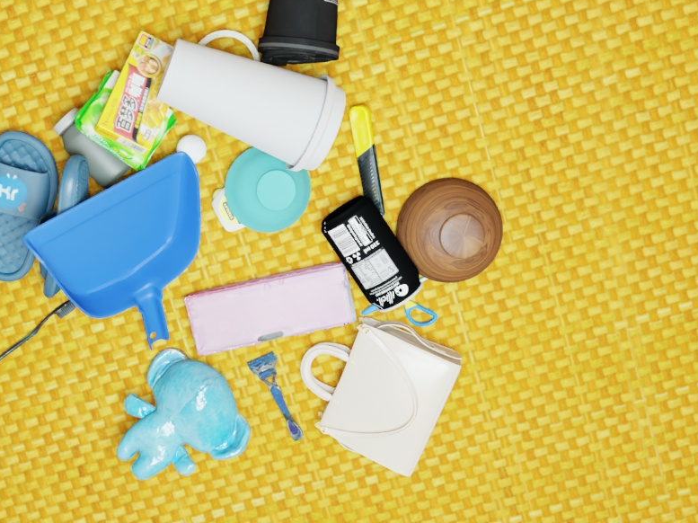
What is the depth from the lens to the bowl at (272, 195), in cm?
111.3
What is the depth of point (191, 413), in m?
1.097
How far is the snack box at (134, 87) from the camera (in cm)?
107.4
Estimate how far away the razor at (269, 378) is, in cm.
119.2
